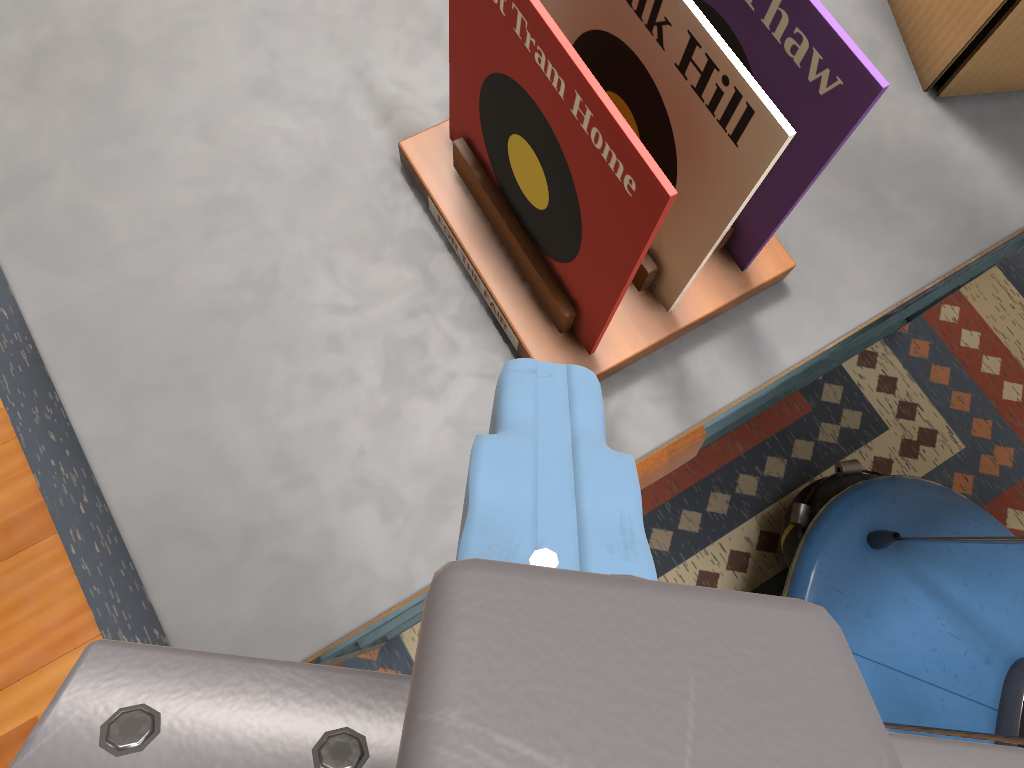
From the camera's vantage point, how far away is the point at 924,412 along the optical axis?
140.9 centimetres

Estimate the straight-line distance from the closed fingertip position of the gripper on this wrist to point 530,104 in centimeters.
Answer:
25.5

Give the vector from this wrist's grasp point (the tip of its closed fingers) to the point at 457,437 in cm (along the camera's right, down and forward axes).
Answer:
(-4.1, 2.7, 31.2)

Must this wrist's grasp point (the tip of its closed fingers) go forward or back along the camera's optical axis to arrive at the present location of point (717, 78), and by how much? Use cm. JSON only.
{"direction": "forward", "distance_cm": 17.0}

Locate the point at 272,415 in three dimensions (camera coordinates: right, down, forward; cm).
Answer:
(-15.1, 2.0, 46.8)

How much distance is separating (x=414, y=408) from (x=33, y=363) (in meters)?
1.183

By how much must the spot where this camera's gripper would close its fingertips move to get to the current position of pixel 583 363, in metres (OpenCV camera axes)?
(0.039, -0.020, 0.306)

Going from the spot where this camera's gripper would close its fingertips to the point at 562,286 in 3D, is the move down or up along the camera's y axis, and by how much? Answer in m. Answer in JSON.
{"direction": "up", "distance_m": 0.066}

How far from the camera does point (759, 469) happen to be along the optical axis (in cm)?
135.8

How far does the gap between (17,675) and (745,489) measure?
1260mm

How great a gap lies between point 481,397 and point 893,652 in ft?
2.757

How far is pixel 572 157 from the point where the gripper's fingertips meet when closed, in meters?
0.229

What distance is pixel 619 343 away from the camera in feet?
1.541

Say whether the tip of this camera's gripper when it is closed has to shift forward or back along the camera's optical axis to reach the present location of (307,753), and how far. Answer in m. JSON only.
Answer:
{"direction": "back", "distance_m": 0.095}

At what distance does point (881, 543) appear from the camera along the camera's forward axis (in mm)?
1027

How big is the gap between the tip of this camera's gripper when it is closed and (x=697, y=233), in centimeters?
27.6

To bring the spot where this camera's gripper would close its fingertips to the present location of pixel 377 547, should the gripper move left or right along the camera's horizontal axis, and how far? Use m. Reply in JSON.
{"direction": "left", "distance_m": 0.087}

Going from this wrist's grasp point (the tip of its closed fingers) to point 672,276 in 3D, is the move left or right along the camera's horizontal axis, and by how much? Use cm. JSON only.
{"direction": "right", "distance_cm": 9.1}

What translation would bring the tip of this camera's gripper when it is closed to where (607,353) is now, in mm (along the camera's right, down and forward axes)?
(54, -26, 309)

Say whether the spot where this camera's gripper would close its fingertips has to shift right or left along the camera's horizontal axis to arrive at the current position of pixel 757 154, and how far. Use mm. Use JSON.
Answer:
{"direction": "right", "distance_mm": 103}
